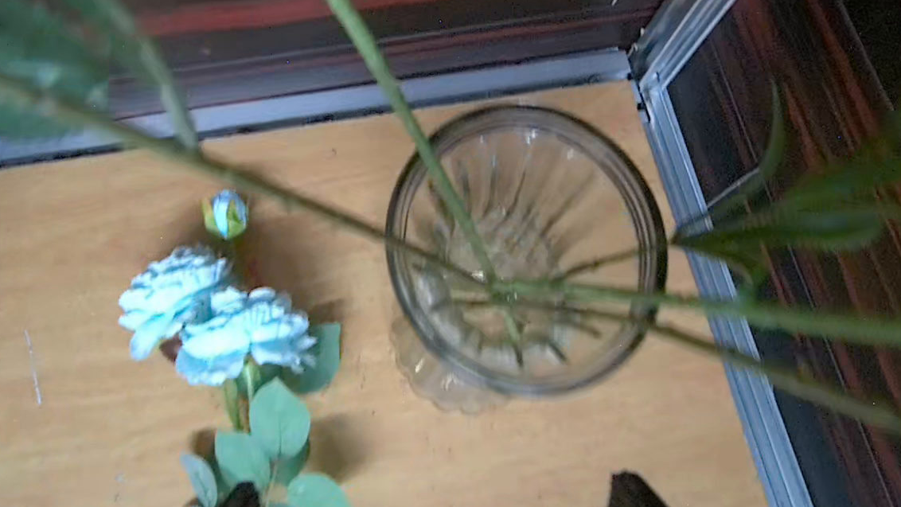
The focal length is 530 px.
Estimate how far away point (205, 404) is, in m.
0.36
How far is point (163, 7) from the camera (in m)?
0.33
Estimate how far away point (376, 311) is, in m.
0.38
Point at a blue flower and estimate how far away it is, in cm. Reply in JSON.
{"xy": [162, 303], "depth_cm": 32.5}
